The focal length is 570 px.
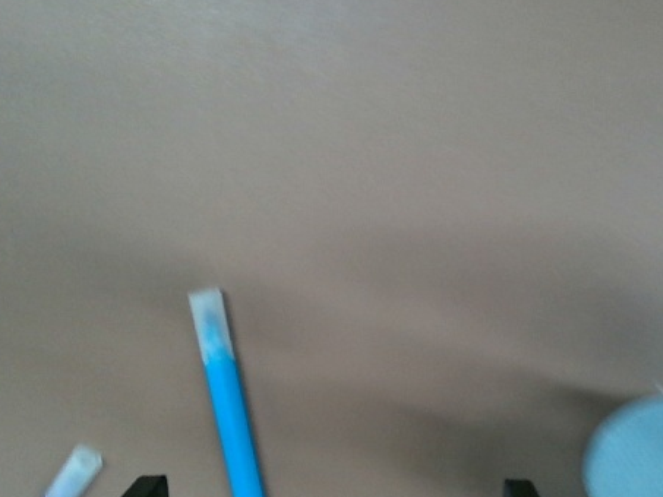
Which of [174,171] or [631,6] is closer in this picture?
[631,6]

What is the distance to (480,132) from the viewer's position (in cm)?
25.1

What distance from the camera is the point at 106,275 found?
292 mm

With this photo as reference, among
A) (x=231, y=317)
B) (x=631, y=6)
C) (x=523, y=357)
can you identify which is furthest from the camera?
(x=231, y=317)

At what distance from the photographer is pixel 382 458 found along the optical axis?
0.938 feet

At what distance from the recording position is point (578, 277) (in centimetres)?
25.4

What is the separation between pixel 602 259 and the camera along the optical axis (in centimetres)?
25.1

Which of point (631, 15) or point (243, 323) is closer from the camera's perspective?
point (631, 15)

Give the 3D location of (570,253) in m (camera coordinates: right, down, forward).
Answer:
(0.110, 0.002, 0.253)

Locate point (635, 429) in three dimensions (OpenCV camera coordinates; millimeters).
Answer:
(141, 84, 246)

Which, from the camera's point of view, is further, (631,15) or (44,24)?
(44,24)

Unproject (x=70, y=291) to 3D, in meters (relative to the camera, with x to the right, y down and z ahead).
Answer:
(-0.131, 0.022, 0.296)

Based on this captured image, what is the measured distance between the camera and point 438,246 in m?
0.263

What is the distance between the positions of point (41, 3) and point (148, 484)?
23.0 cm

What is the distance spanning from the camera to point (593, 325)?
257 mm

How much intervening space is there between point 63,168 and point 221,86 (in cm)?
8.8

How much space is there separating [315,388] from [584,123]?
178 millimetres

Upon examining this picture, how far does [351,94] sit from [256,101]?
43 mm

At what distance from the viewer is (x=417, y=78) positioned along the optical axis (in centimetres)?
25.2

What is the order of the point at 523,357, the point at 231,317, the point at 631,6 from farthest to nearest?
the point at 231,317 → the point at 523,357 → the point at 631,6

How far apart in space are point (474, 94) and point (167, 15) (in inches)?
5.54

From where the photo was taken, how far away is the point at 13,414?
31.5 cm

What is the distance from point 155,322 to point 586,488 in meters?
0.233
